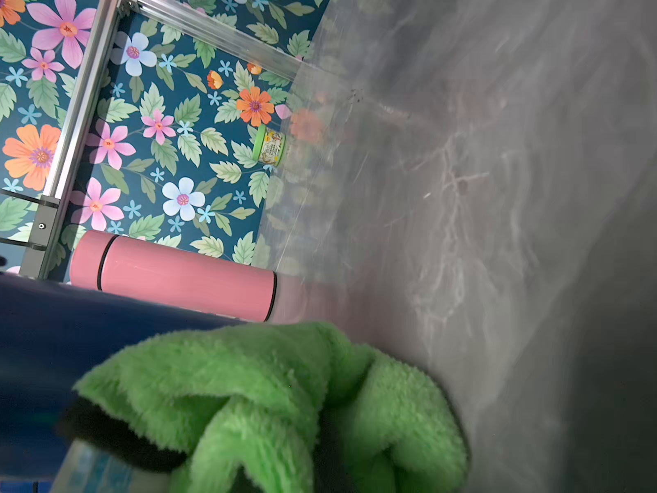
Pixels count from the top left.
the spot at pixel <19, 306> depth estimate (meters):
0.081
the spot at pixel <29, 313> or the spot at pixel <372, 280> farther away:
spot at pixel <372, 280>
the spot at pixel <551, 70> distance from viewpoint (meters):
0.088
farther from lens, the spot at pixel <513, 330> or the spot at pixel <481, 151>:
spot at pixel <481, 151>
